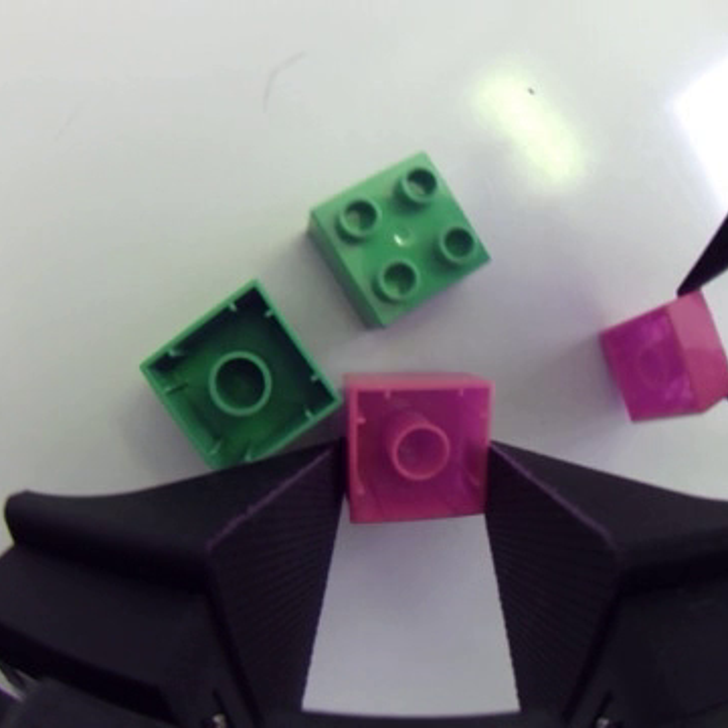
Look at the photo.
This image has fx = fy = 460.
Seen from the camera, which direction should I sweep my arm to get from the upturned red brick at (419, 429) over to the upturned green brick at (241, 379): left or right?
left

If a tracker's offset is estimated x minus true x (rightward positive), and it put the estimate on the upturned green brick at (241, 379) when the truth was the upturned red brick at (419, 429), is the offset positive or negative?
negative

